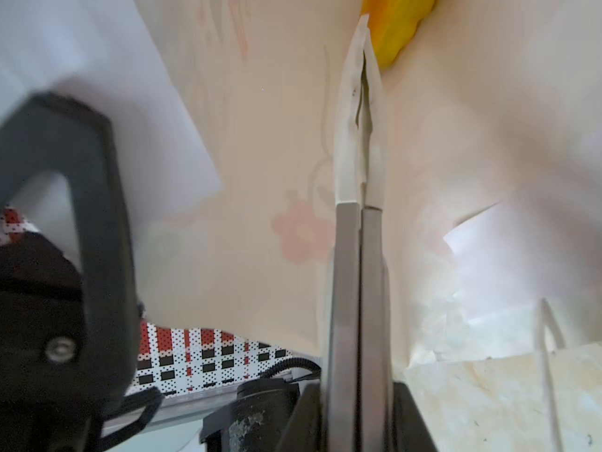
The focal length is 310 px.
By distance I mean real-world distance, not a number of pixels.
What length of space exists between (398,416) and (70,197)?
0.307 ft

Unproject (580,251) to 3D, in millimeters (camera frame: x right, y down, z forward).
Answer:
(120, 10, 119)

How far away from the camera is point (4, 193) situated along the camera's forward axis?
0.08m

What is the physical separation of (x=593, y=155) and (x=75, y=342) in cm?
19.3

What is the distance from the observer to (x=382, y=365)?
7.6 centimetres

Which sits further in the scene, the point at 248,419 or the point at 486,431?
the point at 248,419

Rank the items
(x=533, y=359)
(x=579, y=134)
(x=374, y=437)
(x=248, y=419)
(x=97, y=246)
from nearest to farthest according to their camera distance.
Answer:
(x=374, y=437) → (x=97, y=246) → (x=579, y=134) → (x=533, y=359) → (x=248, y=419)

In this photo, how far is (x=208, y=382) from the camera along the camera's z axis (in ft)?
2.11

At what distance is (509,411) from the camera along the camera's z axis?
15.7 cm

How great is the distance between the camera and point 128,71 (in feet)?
0.27

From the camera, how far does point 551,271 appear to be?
0.432 ft

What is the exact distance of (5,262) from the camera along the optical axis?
4.30 inches

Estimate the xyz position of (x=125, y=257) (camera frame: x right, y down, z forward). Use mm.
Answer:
(-49, 8, 99)

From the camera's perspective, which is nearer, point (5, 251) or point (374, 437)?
point (374, 437)

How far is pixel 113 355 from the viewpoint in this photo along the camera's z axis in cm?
10.5

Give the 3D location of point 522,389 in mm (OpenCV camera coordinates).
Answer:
(116, 80, 149)

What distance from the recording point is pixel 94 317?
3.97 inches

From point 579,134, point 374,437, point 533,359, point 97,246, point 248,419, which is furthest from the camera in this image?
point 248,419

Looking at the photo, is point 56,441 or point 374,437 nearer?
point 374,437

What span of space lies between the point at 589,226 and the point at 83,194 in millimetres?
176

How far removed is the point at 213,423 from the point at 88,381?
19.2 cm

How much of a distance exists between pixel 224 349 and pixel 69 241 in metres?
0.58
